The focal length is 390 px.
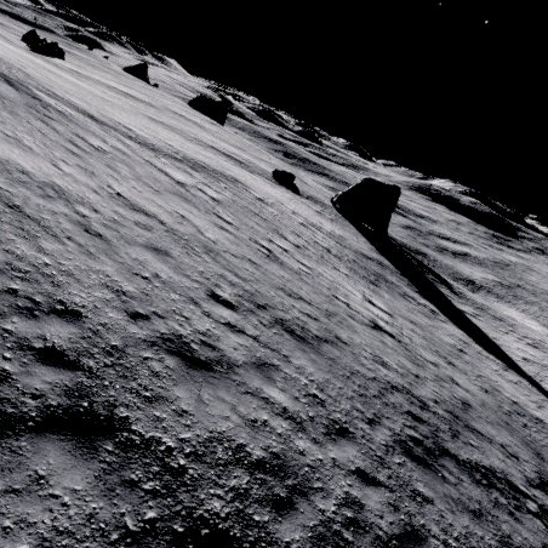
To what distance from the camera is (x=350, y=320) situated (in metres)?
14.6

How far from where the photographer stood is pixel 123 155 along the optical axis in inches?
612

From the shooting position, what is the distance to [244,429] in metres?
6.59

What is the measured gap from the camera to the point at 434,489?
8452mm

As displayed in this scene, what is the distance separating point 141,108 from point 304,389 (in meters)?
41.8

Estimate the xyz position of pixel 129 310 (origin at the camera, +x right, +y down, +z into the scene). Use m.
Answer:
(-2.77, 0.72, 7.43)

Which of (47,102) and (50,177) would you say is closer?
(50,177)

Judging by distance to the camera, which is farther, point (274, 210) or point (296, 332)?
point (274, 210)

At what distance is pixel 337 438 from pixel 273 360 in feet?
7.15

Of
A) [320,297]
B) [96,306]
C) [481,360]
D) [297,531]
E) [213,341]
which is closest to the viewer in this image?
[297,531]

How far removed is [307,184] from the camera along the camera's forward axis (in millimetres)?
57582

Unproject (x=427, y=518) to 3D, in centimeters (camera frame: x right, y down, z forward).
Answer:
(301, 478, 747)

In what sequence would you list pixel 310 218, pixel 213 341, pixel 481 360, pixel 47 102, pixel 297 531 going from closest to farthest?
pixel 297 531, pixel 213 341, pixel 47 102, pixel 481 360, pixel 310 218

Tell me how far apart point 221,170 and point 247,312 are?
1936 cm

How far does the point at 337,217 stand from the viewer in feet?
138

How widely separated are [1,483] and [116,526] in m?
1.29

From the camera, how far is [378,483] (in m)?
7.48

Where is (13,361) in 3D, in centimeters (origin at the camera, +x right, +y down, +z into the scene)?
(-348, 118, 521)

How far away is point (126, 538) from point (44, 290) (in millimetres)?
4209

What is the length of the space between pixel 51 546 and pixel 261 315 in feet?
23.4

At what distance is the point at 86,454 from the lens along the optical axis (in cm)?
475

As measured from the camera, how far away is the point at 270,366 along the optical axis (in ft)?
28.6

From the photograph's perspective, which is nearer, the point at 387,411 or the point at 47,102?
the point at 387,411
